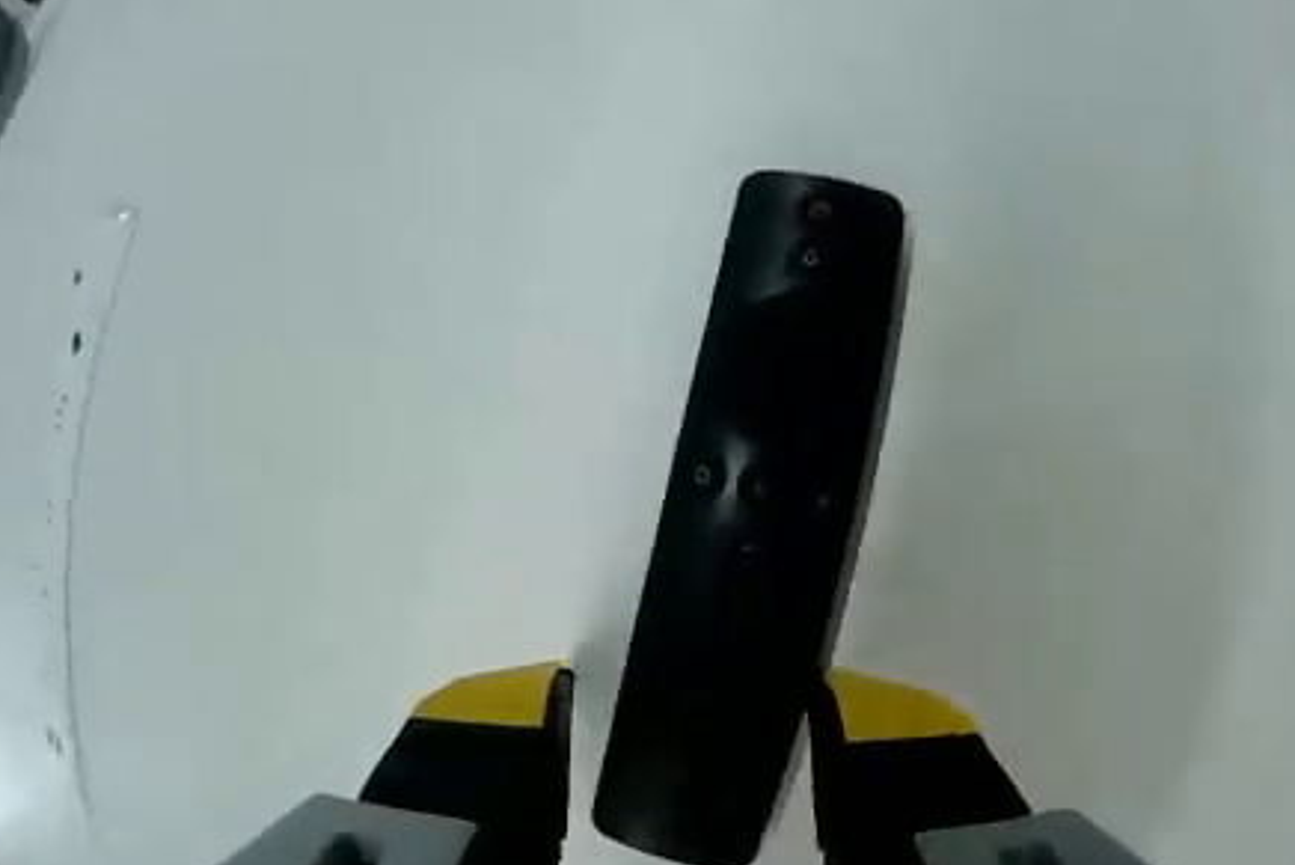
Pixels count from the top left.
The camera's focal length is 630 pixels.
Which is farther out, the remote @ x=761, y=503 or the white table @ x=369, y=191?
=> The white table.
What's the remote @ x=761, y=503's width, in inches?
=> 1.4 in.
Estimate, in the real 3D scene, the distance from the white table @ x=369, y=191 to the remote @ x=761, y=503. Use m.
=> 0.148 m.
